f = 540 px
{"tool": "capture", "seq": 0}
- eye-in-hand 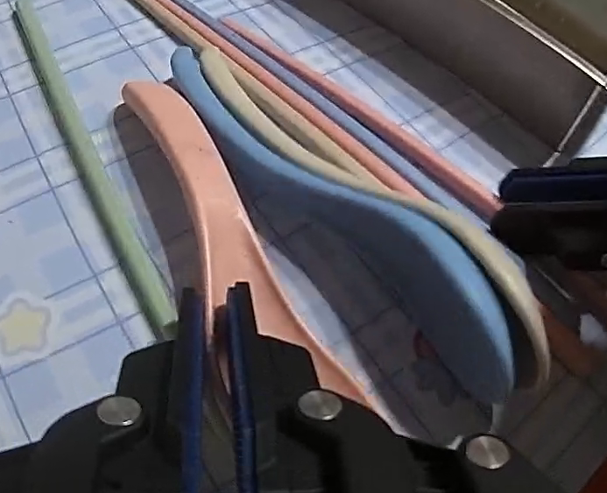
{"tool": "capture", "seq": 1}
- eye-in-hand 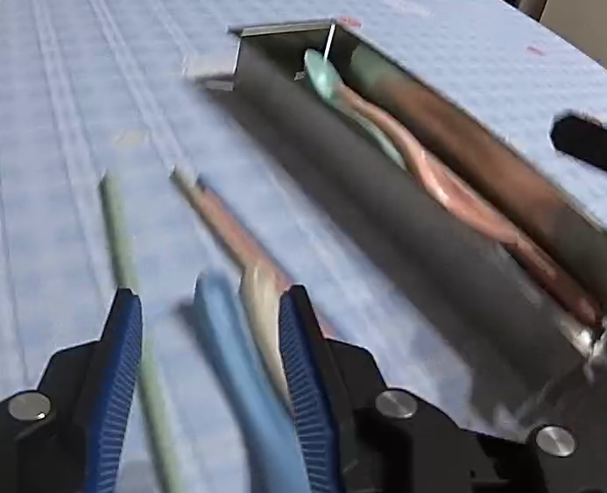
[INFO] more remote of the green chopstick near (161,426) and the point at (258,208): The point at (258,208).
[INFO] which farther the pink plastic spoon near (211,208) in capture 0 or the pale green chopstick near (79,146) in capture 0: The pale green chopstick.
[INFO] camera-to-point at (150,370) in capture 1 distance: 19.2 centimetres.
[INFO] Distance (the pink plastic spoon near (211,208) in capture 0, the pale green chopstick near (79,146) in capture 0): 5.9 centimetres.
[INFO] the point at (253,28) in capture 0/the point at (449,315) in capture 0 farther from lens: The point at (253,28) in capture 0.
